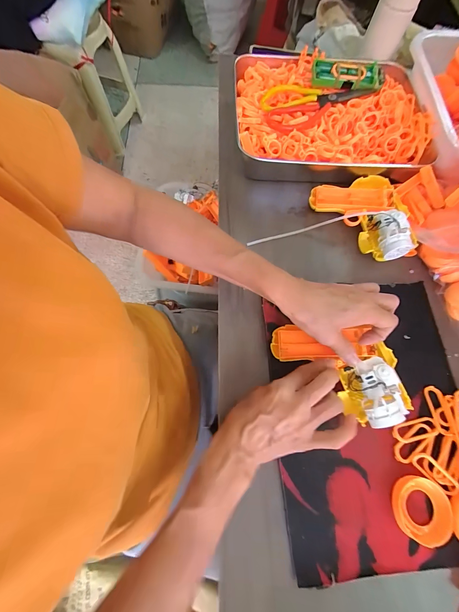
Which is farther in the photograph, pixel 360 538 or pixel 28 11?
pixel 28 11

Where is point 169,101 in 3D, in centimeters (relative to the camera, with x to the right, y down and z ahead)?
(-36.4, -123.3, 163.1)

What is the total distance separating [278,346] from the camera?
0.322 m

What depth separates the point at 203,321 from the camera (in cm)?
47.8

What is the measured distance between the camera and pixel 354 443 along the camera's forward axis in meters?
0.305

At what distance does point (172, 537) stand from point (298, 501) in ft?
0.435

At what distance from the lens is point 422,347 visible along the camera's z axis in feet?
1.150

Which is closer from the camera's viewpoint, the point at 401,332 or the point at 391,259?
the point at 401,332

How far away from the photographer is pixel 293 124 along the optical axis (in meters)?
0.401

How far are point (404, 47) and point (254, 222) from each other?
525mm

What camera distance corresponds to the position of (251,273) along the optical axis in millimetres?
271

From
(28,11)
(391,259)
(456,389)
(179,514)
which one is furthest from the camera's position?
(28,11)

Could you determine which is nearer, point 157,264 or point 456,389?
point 456,389

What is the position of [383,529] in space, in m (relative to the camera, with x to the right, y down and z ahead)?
(0.159, 0.230, 0.279)

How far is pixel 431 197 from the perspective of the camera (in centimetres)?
40.3

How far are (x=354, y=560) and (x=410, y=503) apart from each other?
82mm

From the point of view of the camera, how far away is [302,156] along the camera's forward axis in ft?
1.283

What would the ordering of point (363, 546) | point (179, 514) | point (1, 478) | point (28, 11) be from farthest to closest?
point (28, 11) → point (363, 546) → point (179, 514) → point (1, 478)

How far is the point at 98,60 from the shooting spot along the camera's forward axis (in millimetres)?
1353

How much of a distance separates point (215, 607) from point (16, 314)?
58.5cm

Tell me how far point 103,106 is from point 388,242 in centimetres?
142.1

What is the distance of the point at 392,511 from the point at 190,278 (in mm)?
515

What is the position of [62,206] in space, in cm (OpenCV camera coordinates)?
(-12.9, -7.6, 20.9)
